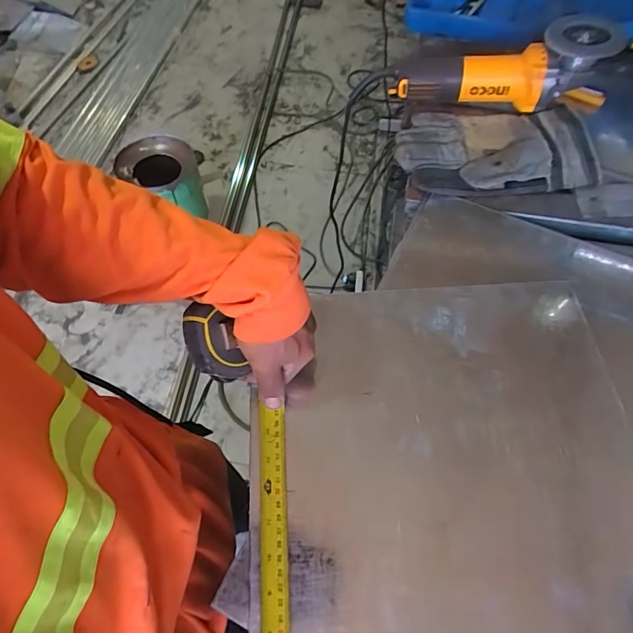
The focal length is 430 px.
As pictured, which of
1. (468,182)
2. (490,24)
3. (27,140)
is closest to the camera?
(27,140)

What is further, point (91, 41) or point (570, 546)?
point (91, 41)

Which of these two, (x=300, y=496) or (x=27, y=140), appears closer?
(x=27, y=140)

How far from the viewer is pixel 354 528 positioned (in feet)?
1.19

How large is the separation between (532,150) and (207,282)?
469 mm

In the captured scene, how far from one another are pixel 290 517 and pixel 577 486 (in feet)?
0.82

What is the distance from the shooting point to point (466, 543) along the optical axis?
0.36 m

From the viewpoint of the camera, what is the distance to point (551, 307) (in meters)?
0.47

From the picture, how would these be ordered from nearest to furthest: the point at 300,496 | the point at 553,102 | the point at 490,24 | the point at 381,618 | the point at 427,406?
the point at 381,618 → the point at 300,496 → the point at 427,406 → the point at 553,102 → the point at 490,24

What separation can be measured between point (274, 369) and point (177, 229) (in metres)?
0.14

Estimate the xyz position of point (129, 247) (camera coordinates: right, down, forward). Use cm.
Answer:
(-13.0, -4.8, 30.3)

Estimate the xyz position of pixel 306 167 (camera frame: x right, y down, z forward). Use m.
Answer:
(-0.042, -0.626, 1.824)

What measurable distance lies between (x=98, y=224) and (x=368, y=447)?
0.29m

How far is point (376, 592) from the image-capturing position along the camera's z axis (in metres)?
0.34

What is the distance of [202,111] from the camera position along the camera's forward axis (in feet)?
6.59

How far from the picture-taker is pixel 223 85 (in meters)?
2.09

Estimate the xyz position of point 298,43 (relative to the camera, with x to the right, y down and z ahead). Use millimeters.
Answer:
(-94, -1444, 2299)

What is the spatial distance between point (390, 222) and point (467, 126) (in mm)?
1041

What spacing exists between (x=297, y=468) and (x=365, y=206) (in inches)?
58.10

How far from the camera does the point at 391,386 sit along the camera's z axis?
0.43m

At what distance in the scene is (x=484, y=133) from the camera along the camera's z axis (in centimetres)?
59.7

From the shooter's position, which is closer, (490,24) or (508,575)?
(508,575)

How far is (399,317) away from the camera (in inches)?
18.08
